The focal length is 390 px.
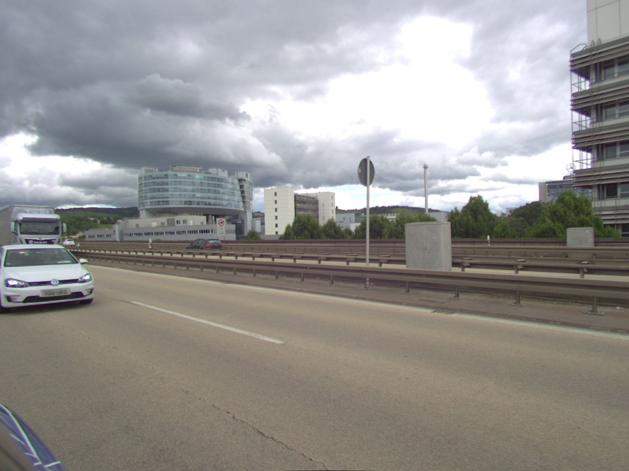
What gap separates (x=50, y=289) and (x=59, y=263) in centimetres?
127

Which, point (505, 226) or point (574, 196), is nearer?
point (574, 196)

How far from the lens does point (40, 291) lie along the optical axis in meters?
9.89

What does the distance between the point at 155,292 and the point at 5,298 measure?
3.68 meters

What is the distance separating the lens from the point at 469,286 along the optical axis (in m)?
8.21

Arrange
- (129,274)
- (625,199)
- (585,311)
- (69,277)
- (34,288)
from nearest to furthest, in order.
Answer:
(585,311)
(34,288)
(69,277)
(129,274)
(625,199)

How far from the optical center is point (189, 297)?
1103cm

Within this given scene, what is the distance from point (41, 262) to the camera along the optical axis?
11037 millimetres

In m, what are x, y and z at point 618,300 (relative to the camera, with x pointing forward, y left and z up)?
(7.19, -5.77, -1.21)

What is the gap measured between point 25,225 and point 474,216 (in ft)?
111

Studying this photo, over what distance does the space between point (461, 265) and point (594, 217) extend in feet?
76.6

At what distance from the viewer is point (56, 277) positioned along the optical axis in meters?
10.2

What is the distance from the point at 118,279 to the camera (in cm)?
1723

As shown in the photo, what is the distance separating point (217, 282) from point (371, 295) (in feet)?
22.7

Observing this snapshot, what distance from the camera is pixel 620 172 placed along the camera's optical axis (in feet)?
132

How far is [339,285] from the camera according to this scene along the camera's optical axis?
11.7m

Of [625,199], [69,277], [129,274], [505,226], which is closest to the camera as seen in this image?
[69,277]

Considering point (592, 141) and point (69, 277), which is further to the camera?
point (592, 141)

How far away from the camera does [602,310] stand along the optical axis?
22.6 feet

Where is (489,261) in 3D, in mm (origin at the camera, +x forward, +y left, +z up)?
(9538, -4339, -621)

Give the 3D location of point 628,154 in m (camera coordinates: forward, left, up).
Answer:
(39.72, -33.02, 8.27)

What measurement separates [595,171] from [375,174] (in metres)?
41.7

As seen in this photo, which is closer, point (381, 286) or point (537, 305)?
point (537, 305)
